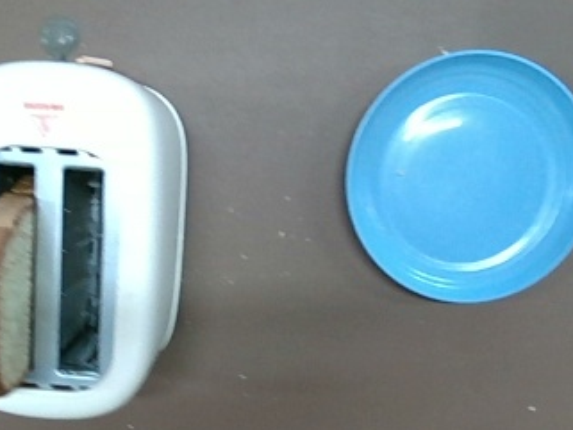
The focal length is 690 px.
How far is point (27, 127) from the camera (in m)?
0.405
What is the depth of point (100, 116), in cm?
40.6
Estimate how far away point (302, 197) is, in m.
0.575
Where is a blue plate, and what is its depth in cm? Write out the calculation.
Location: (473, 157)
Endpoints: (473, 52), (473, 300)
Apparent size = 300 - 52 = 248 px
Actual size ~ 19.7 cm
Distance from the camera = focal length * actual size / apparent size = 690 * 19.7 / 248 = 54.8 cm
